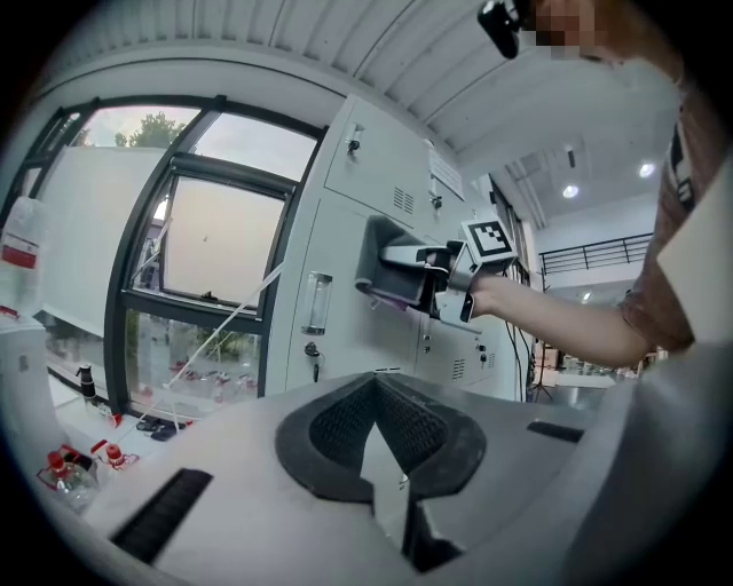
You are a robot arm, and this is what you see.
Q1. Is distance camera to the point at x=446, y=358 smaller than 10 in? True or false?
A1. False

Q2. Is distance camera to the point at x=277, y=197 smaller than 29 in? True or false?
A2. False

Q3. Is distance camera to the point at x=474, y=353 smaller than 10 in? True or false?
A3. False

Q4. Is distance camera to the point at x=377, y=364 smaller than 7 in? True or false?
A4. False

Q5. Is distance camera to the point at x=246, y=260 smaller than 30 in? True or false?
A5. False

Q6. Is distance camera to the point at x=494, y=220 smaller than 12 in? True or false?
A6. True

